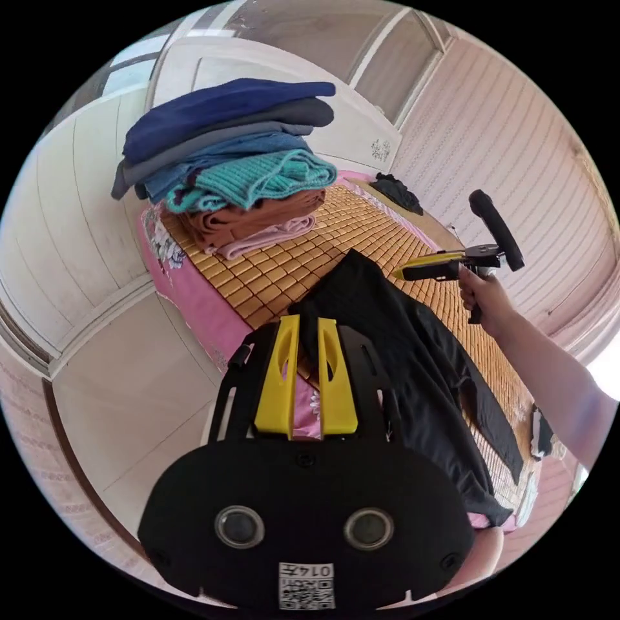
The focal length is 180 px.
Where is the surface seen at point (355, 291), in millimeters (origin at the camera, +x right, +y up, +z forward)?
(93, 55, 390)

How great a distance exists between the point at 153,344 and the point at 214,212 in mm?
851

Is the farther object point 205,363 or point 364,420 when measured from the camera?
point 205,363

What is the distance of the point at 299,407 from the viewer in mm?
262

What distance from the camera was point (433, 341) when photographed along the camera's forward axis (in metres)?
0.376

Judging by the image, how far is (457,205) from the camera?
138.8 centimetres

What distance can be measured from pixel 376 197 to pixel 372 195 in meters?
0.026

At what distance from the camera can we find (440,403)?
0.945ft

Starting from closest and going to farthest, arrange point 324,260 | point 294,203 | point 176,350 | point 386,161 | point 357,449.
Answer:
point 357,449
point 294,203
point 324,260
point 176,350
point 386,161

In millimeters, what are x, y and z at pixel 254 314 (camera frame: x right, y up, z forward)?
(-97, 3, 296)

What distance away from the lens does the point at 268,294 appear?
32.7 centimetres

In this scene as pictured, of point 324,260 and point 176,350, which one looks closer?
point 324,260

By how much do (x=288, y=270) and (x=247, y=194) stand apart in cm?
18.2

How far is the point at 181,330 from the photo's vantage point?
79.5 centimetres

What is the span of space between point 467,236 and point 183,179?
2.458 metres

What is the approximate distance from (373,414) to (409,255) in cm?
75.9

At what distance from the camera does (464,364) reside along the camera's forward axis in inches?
14.86

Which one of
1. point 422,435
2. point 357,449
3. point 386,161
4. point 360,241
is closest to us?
point 357,449

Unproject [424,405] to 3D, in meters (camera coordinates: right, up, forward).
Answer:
(0.219, -0.175, 0.292)

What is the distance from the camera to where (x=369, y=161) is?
122.5cm

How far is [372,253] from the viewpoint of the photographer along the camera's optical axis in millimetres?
541

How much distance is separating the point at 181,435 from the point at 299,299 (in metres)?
0.794

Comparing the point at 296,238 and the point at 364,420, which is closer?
the point at 364,420
